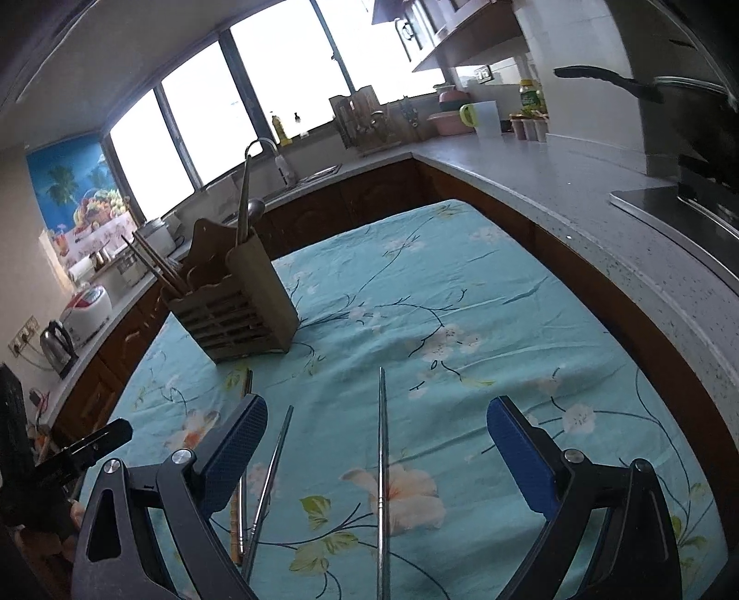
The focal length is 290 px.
<question>Which of these two is further from the camera: the point at (506, 116), the grey counter at (577, 184)?</question>
<answer>The point at (506, 116).</answer>
<question>is the wooden utensil holder at (240, 309) nearer to camera compared to the wooden chopstick at (238, 513)
True or false?</question>
<answer>False.</answer>
<question>Could you estimate how far the point at (262, 535) is from the camera?</question>
<answer>About 15.8cm.</answer>
